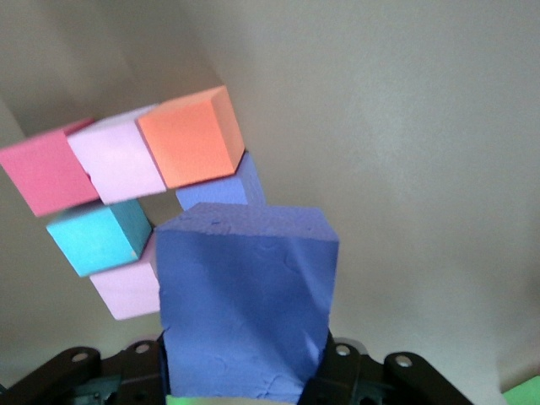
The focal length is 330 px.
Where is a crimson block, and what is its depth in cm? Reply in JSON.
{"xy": [46, 172], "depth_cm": 27.0}
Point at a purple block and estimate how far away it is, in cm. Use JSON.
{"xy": [245, 304], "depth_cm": 10.8}
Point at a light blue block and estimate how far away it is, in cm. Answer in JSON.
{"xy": [97, 236], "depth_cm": 30.0}
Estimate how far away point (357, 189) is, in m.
0.33
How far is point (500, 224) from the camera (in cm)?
33.7
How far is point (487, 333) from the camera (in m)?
0.41
